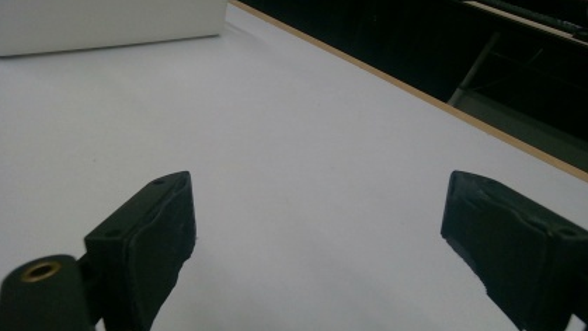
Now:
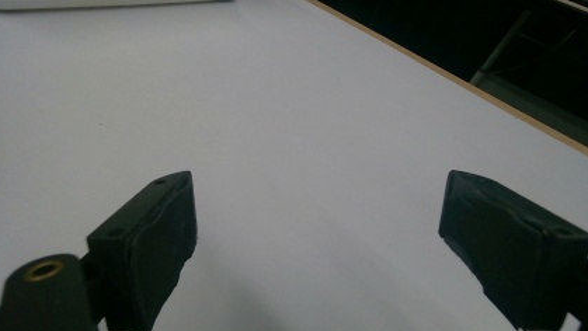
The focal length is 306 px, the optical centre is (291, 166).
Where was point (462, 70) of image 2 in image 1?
[440, 91]
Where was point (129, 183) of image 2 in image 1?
hidden
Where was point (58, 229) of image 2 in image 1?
hidden
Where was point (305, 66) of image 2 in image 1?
[290, 94]
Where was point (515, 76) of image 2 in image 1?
[493, 92]
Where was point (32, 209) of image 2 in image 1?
[32, 246]
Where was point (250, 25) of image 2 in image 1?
[236, 58]
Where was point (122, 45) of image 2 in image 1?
[115, 83]
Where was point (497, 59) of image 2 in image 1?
[474, 77]
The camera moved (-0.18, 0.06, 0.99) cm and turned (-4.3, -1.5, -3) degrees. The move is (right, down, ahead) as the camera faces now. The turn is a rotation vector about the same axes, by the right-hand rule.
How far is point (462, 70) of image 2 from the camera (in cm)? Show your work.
Match in image 1: (440, 91)
Lens distortion: small
Without the rotation = (440, 91) rotated by (4.3, 1.5, 3) degrees = (458, 73)
Disparity in x = 458 − 462 = -4 px, too small to triangulate
Estimated depth ≈ 171.5 cm
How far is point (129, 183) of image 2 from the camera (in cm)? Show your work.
Match in image 1: hidden, so can't triangulate
Estimated depth ≈ 16.0 cm
